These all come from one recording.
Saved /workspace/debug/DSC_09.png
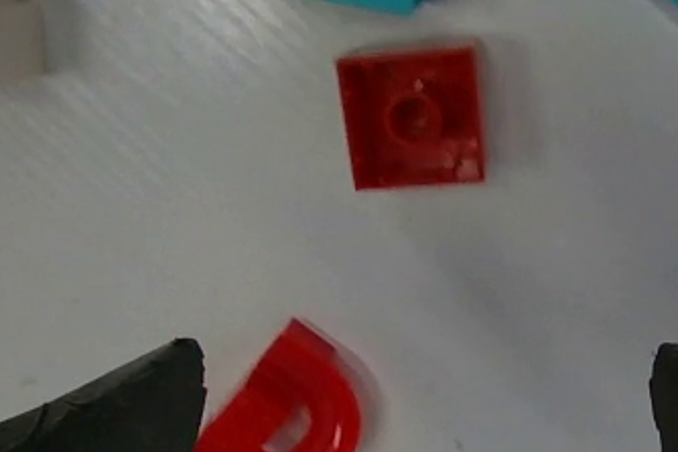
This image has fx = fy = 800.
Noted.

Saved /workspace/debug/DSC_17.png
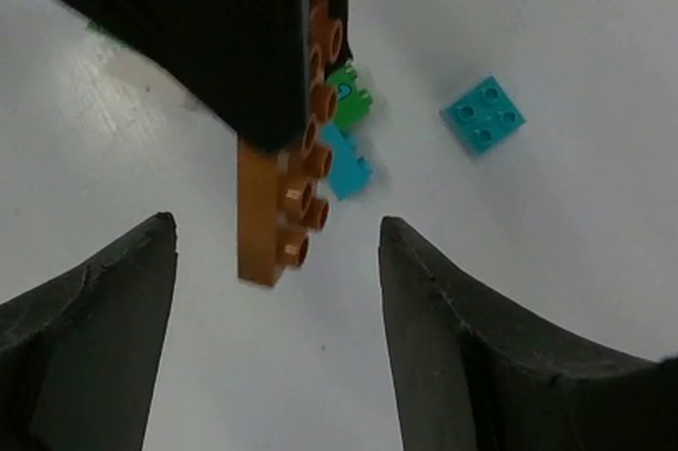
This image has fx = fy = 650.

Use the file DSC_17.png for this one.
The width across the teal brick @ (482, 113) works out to 1.4 inches.
